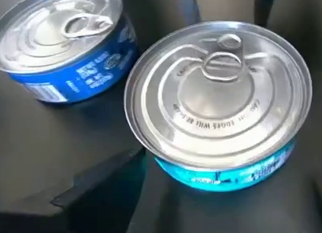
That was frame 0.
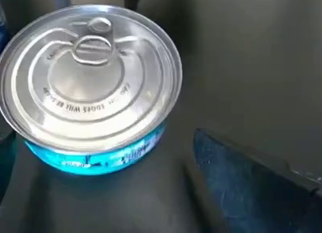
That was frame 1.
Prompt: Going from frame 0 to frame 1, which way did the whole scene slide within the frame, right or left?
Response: left

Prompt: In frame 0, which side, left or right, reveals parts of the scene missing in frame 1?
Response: left

